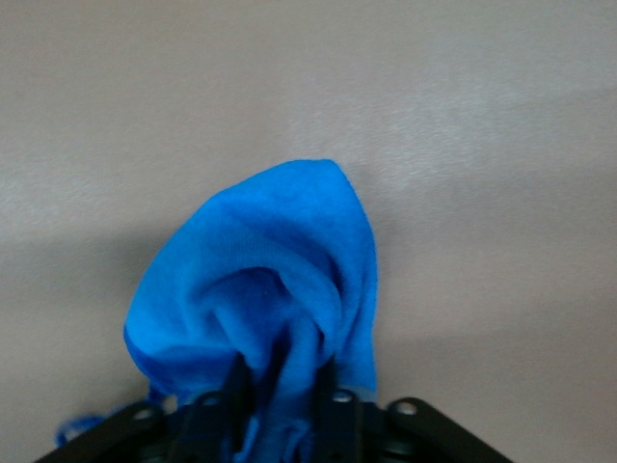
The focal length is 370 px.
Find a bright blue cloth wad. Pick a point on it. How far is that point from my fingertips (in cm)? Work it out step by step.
Where the fingertips would meet: pixel (286, 368), depth ≈ 16.4 cm
Bright blue cloth wad: pixel (266, 277), depth ≈ 13.1 cm
Ahead = object depth - fingertip depth = 13.1 - 16.4 = -3.3 cm
Right of the fingertips ≈ -0.5 cm
Down from the fingertips ≈ -4.4 cm
Distance = √(ahead² + right² + down²) = √((-3.3)² + (-0.5)² + (-4.4)²) = 5.5 cm
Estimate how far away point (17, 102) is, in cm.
15.3
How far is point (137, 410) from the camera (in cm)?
10.8
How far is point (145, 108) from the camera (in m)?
0.153
